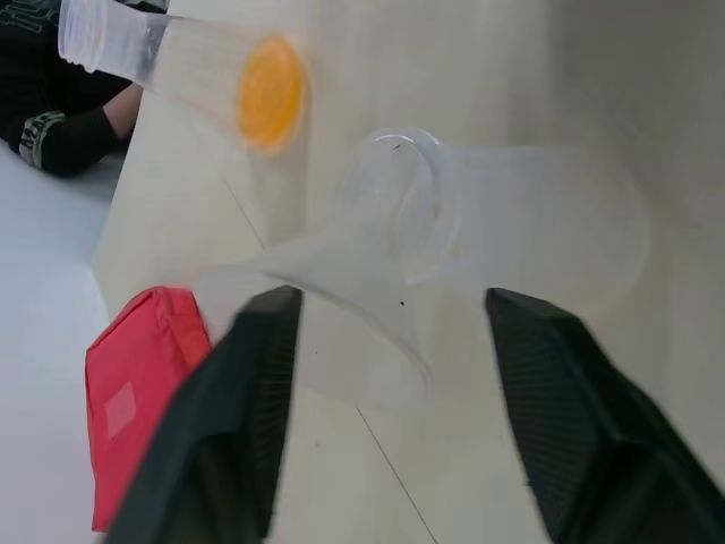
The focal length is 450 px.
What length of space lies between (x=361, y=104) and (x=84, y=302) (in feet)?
2.270

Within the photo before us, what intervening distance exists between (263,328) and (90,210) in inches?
40.57

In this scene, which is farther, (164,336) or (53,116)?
(53,116)

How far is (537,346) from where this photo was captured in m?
0.076

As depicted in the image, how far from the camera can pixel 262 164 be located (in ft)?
1.364

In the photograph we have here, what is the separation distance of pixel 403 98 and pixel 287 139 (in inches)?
5.30

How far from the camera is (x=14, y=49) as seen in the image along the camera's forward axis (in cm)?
91.1

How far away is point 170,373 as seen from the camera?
0.438m

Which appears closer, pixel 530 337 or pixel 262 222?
pixel 530 337

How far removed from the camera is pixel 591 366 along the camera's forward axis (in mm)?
66

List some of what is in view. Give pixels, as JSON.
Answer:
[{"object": "funnel", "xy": [391, 205]}]

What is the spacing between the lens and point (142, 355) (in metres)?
0.476

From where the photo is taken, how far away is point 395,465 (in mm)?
278

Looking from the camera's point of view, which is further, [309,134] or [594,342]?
[309,134]

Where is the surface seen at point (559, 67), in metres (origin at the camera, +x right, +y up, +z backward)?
(0.095, 0.100, -0.213)

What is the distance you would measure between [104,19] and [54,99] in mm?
850

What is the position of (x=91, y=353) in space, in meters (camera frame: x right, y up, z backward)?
(-0.344, -0.101, -0.561)

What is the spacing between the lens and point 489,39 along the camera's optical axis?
244mm
